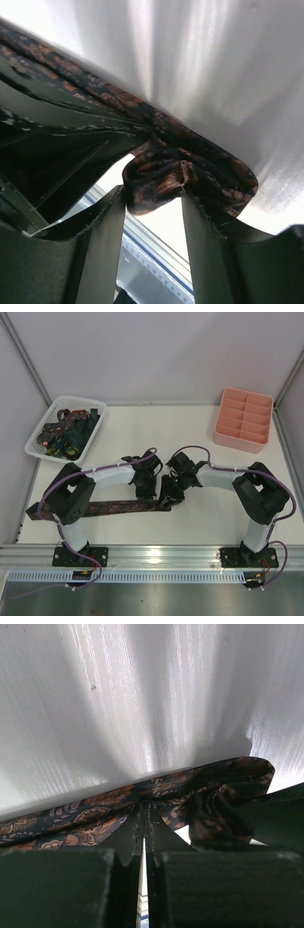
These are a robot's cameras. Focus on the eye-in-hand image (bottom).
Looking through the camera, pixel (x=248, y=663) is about 4.1 inches away.
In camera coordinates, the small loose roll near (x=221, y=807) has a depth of 5.5 inches.
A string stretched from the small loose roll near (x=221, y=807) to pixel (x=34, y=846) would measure 4.2 inches.
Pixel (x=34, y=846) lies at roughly 5.3 inches from the camera.
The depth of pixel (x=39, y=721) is 3.8 inches.
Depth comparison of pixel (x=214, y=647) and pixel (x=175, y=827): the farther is pixel (x=175, y=827).
